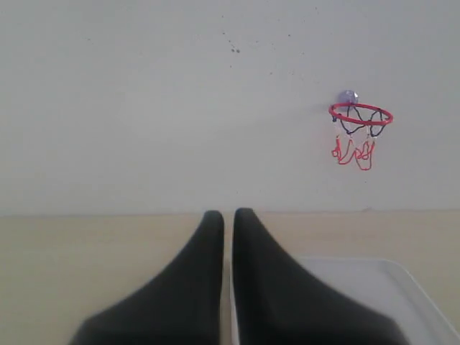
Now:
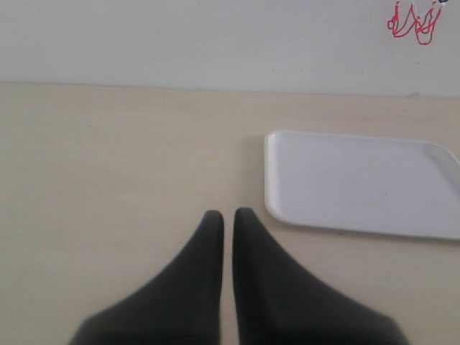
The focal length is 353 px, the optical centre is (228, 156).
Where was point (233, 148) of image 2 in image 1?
hidden
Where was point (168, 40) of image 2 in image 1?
[139, 174]
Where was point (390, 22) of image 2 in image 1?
[334, 151]
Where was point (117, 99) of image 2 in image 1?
[87, 232]
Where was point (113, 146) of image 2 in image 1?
[81, 285]
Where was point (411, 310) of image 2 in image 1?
out of view
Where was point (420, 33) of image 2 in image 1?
[360, 160]
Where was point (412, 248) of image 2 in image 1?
out of view
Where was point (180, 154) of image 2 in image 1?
hidden
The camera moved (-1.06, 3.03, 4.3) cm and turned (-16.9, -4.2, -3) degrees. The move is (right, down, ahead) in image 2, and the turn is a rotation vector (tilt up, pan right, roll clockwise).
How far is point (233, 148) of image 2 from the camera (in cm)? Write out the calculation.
In image 1: hidden, so can't triangulate
Depth by eye ≈ 51.0 cm
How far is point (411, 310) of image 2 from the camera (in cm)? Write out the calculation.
In image 1: out of view, so can't triangulate
Depth by eye ≈ 30.4 cm
